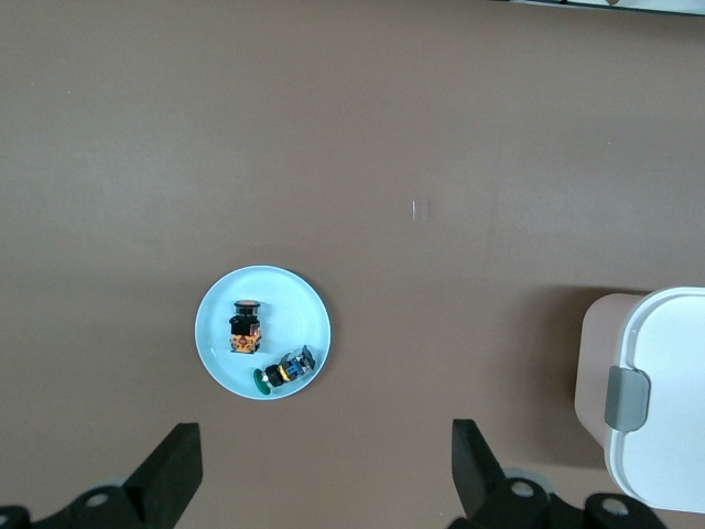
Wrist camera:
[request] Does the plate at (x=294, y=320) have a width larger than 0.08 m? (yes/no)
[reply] yes
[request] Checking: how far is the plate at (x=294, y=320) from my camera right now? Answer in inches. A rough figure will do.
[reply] 23
